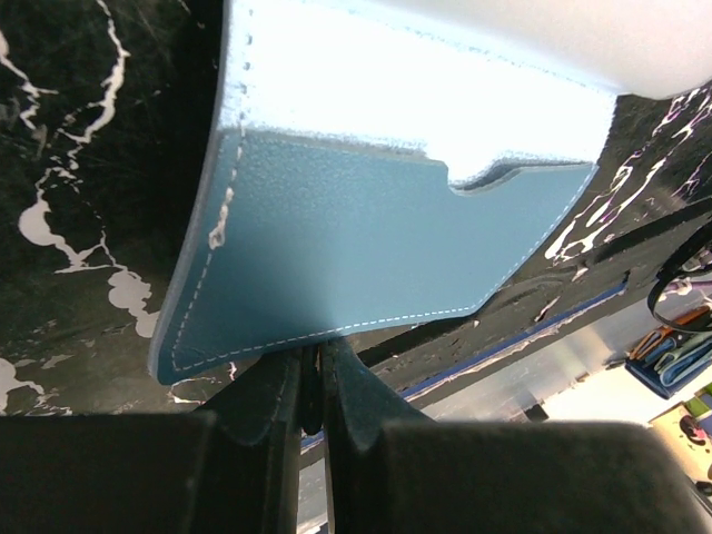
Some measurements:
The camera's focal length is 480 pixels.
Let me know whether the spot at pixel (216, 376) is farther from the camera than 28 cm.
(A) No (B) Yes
A

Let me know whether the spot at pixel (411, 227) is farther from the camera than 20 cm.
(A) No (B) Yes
A

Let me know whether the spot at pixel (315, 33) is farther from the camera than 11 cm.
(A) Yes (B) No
B

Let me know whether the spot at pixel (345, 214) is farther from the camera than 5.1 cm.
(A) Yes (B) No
A

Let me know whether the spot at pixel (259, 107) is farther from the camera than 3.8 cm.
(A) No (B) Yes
B

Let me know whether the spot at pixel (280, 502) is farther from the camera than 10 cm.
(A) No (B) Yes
A

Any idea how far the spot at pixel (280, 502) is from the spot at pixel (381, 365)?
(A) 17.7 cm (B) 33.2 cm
A

